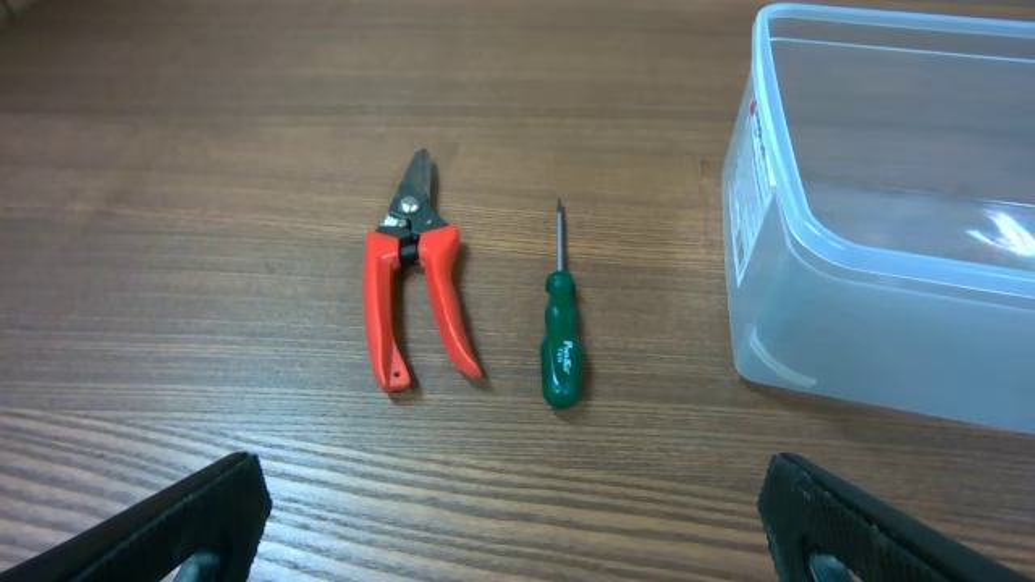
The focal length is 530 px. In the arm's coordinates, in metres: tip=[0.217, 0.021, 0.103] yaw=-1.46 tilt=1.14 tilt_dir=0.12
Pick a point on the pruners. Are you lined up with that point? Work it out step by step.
Pruners: at (442, 274)
Going straight down, the gripper lands: below the image
Offset right in the image ≈ -0.039 m
Offset up in the image ≈ 0.139 m
Image right, in the arm's axes = (cos(yaw), sin(yaw)) = (cos(-1.46), sin(-1.46)) = (0.111, -0.994)
Image up, in the arm's axes = (-sin(yaw), cos(yaw)) = (0.994, 0.111)
Move = offset right × image right + offset up × image up = -0.039 × (0.111, -0.994) + 0.139 × (0.994, 0.111) = (0.134, 0.054) m
New position = tip + move = (0.217, 0.021) + (0.134, 0.054) = (0.351, 0.075) m
Distance to move = √(0.134² + 0.054²) = 0.144 m
Lined up (within 0.02 m)? 0.144 ≥ 0.02, so no
